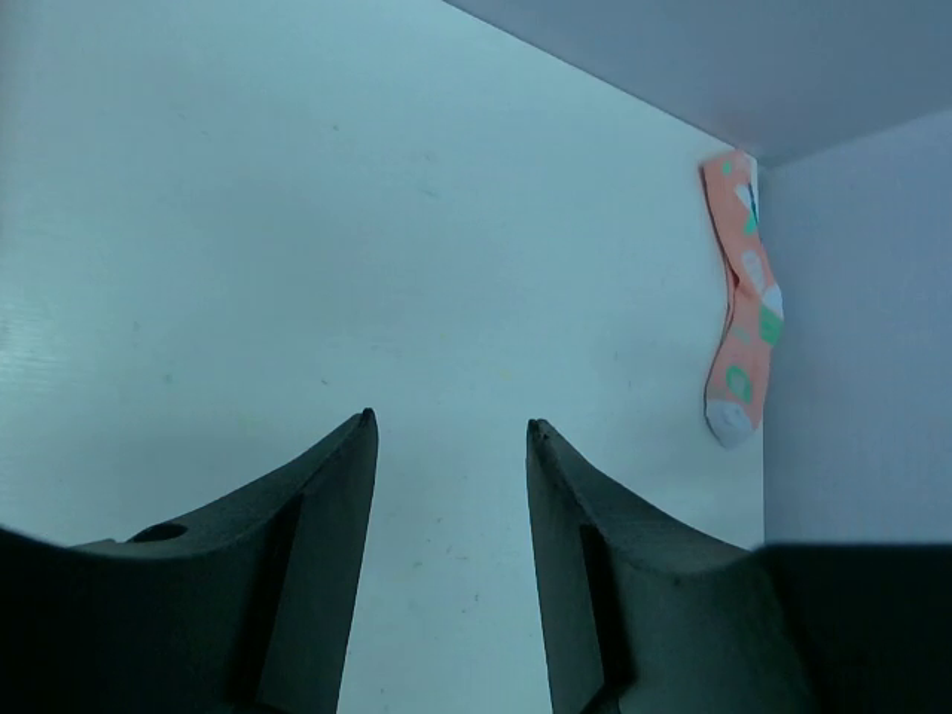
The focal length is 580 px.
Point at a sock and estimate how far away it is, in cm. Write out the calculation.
Position in the image: (735, 393)
Edge pixels: (741, 152), (744, 439)
Apparent size = √((744 - 741)² + (439 - 152)²) = 287 px
True size ≈ 35.9 cm
Distance from the camera = focal length × true size / apparent size = 580 × 35.9 / 287 = 72.6 cm
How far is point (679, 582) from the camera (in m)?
0.04
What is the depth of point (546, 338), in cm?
55.7
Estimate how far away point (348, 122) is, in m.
0.45
